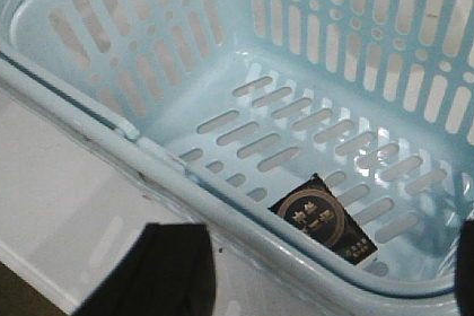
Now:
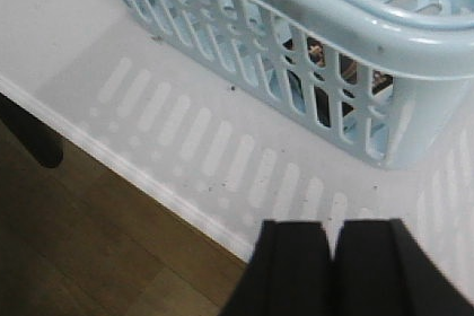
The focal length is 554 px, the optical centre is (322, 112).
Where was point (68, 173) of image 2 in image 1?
hidden
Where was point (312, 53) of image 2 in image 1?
hidden
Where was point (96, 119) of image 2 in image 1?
[86, 285]
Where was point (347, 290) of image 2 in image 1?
on the gripper
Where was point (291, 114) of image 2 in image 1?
[277, 282]
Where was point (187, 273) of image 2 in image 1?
out of view
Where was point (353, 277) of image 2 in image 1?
on the gripper
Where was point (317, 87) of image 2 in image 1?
hidden
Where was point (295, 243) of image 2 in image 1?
on the gripper
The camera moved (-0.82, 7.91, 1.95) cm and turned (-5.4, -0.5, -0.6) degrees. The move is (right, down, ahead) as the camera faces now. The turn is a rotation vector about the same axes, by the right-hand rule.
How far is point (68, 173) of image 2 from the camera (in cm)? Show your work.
Same point in image 1: hidden, so can't triangulate
Estimated depth ≈ 126.3 cm
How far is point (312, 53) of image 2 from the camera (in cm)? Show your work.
Same point in image 1: hidden, so can't triangulate
Estimated depth ≈ 29.4 cm
